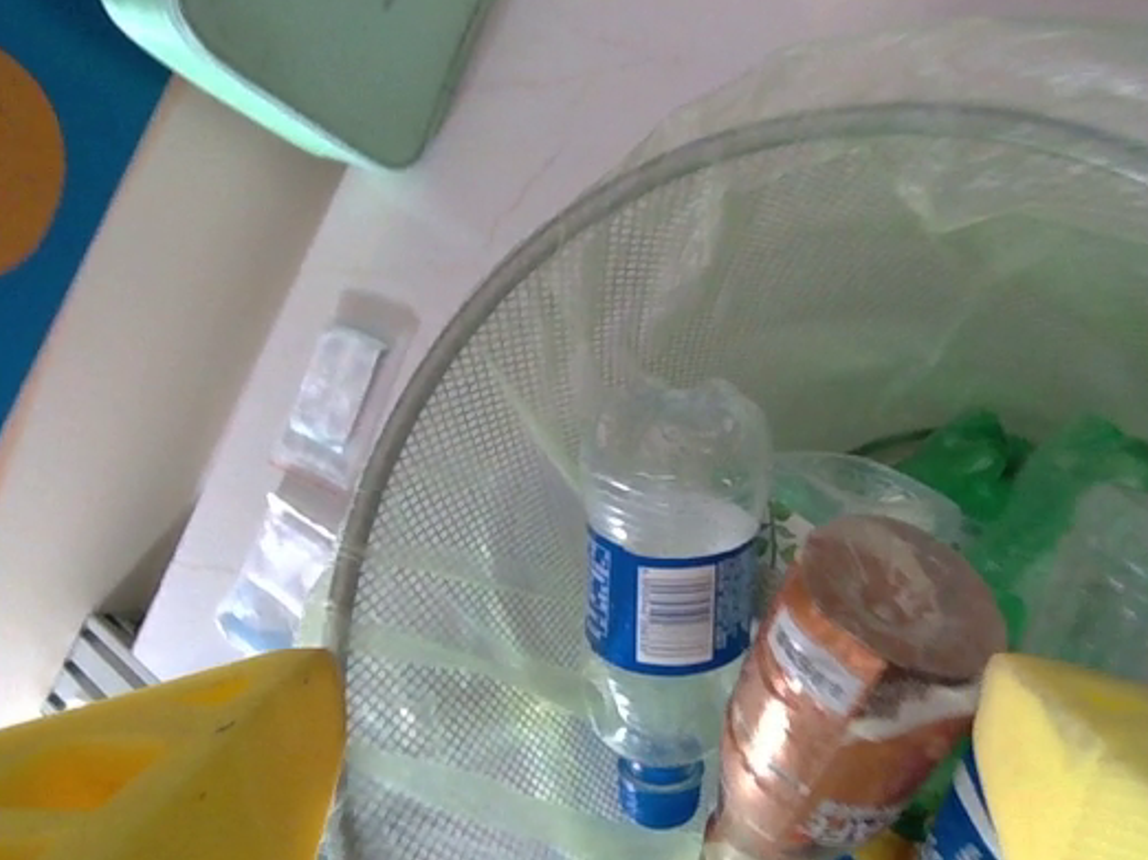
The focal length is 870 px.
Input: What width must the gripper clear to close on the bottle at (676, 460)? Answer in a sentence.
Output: I'd put it at 2.1 inches.
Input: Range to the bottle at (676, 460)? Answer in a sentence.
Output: It's roughly 10.6 inches from the lens.
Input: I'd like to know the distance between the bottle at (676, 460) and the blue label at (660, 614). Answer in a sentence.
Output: That's roughly 1.9 inches.
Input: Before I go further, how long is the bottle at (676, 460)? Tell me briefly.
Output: Somewhere around 6.0 inches.
